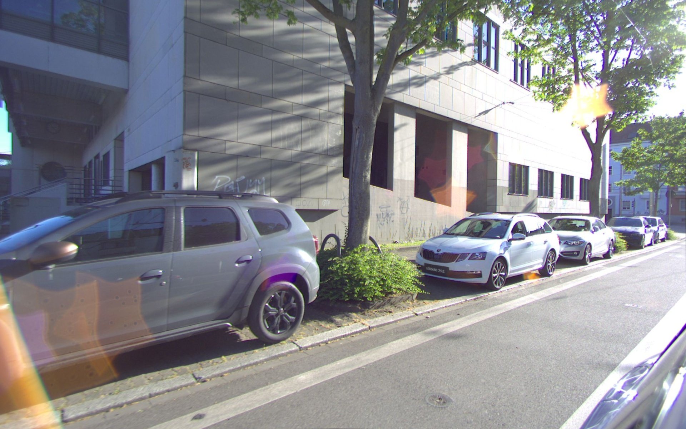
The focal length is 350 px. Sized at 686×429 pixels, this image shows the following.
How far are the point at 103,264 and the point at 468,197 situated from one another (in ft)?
62.5

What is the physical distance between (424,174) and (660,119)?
60.0ft

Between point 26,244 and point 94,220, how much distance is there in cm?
45

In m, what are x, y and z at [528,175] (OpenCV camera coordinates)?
(10.98, -1.93, 20.52)

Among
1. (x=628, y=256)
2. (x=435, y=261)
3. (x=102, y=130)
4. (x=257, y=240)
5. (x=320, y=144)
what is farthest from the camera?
(x=102, y=130)

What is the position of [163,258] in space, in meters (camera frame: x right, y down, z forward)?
(-1.57, 0.41, 3.17)

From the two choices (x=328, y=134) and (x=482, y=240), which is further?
(x=328, y=134)

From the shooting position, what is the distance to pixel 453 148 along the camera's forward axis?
15.7 meters

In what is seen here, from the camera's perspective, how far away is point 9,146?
26.8 metres

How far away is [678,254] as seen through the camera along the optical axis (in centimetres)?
1356

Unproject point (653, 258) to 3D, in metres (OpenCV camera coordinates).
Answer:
(10.46, 1.54, 11.78)

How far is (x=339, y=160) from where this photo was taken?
796 inches

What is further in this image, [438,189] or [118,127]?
[438,189]

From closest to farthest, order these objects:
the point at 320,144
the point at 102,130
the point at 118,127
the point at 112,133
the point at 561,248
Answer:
the point at 561,248, the point at 320,144, the point at 118,127, the point at 112,133, the point at 102,130

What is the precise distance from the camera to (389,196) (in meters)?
13.0

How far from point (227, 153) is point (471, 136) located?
14.8m

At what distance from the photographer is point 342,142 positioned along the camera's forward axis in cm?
2021

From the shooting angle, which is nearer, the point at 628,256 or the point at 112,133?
the point at 628,256

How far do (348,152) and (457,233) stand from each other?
1334cm

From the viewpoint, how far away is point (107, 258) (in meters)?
2.93

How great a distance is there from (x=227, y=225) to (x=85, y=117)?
2009cm

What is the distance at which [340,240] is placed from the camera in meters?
5.74

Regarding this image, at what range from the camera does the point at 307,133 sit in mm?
10401
